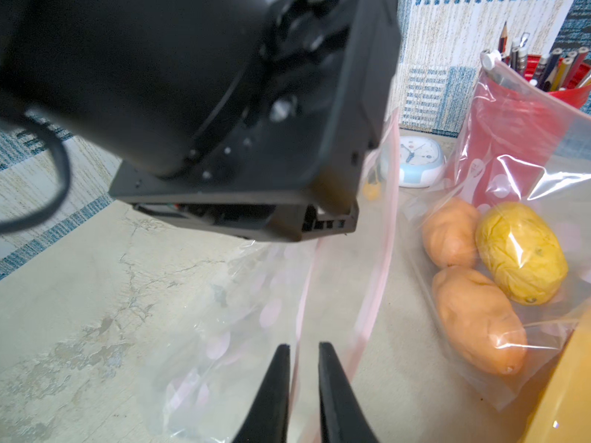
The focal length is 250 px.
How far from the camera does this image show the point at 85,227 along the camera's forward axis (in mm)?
442

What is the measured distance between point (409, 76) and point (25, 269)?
0.725m

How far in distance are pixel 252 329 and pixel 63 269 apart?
1.044 ft

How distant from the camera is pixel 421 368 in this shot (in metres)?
0.234

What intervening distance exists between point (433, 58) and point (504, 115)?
25.6cm

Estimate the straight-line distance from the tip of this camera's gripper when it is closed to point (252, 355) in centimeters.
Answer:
19.4

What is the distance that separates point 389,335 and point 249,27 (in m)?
0.275

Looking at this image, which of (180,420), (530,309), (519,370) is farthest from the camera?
(180,420)

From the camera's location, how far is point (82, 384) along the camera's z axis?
0.889 feet

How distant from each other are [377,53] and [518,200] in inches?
11.82

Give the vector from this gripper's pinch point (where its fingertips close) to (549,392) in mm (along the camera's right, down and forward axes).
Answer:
(163, 54, 62)

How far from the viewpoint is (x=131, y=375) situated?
270 millimetres

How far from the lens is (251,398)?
239 millimetres

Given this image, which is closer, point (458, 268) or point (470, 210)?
point (458, 268)

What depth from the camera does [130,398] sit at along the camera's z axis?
256mm

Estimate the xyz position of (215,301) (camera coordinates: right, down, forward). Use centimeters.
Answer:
(-9.9, 9.3, 31.3)

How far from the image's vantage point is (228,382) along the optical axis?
0.825 ft

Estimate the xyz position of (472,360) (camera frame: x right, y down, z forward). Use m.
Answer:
(0.147, 0.107, 0.200)

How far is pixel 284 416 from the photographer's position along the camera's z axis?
0.232ft

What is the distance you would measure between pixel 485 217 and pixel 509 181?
0.062 meters

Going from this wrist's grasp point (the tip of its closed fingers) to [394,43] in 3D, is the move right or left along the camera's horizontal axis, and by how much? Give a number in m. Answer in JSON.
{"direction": "right", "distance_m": 0.020}

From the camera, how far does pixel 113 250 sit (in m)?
0.397

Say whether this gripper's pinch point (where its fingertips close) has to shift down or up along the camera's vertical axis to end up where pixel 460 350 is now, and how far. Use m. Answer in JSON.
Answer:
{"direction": "down", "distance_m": 0.053}

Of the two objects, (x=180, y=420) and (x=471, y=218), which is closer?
(x=180, y=420)

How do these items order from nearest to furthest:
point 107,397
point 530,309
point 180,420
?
point 530,309
point 180,420
point 107,397

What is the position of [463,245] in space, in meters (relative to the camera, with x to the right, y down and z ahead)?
(0.179, 0.024, 0.258)
